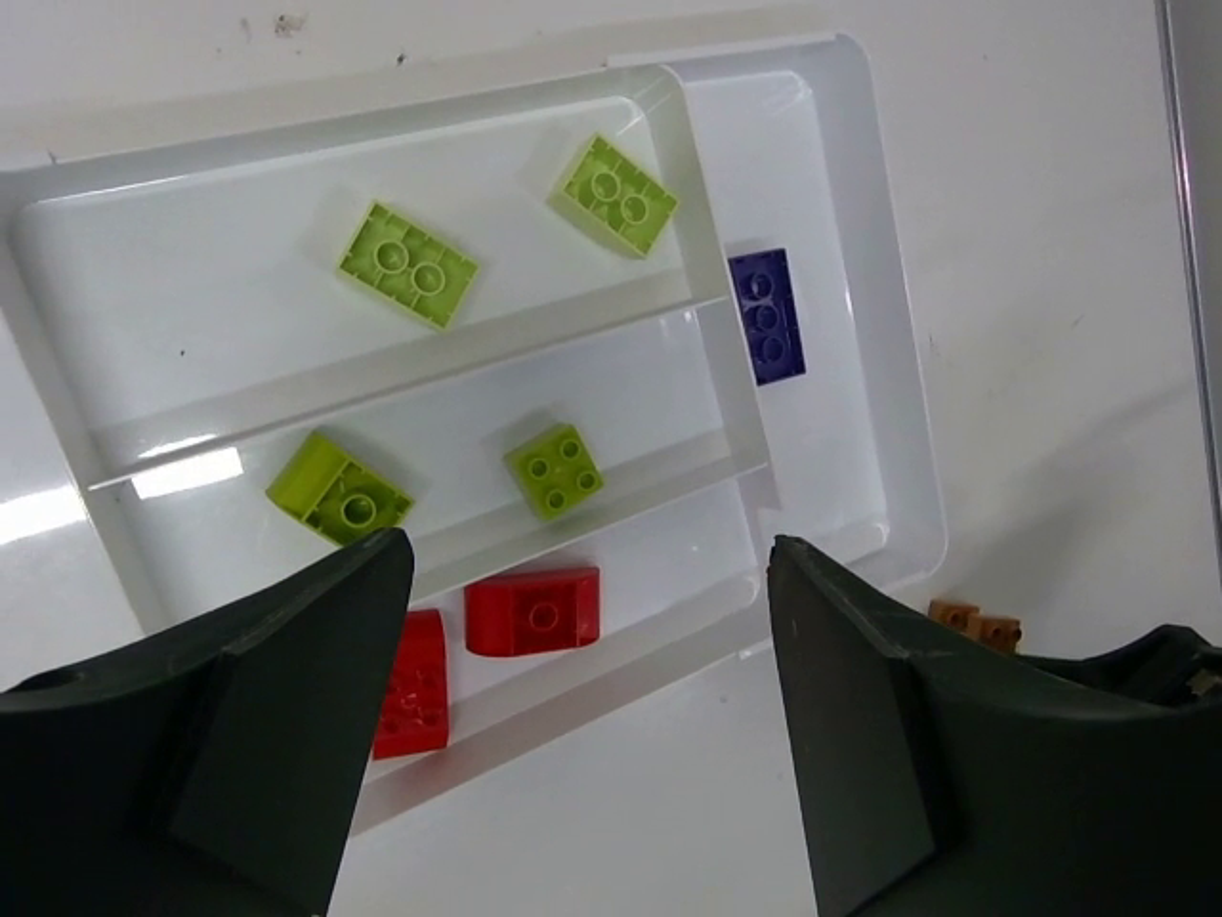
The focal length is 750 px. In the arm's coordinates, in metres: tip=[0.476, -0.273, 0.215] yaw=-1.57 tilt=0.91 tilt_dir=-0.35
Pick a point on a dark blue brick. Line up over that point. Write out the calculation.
Dark blue brick: at (760, 276)
Going straight down, the gripper lands at: (424, 484)
Gap right in the picture ≈ 0.161 m
Gap up in the picture ≈ 0.100 m
Picture right, in the arm's axes = (cos(yaw), sin(yaw)) = (cos(-1.57), sin(-1.57)) = (0.001, -1.000)
Picture up, in the arm's axes = (-sin(yaw), cos(yaw)) = (1.000, 0.001)
Move = gap right · picture right + gap up · picture up = 0.161 · (0.001, -1.000) + 0.100 · (1.000, 0.001) = (0.100, -0.161) m
New position = tip + move = (0.476, -0.273) + (0.100, -0.161) = (0.576, -0.434) m
Length of the move = √(0.100² + (-0.161)²) = 0.190 m
Already lined up (within 0.02 m)? 0.190 ≥ 0.02, so no
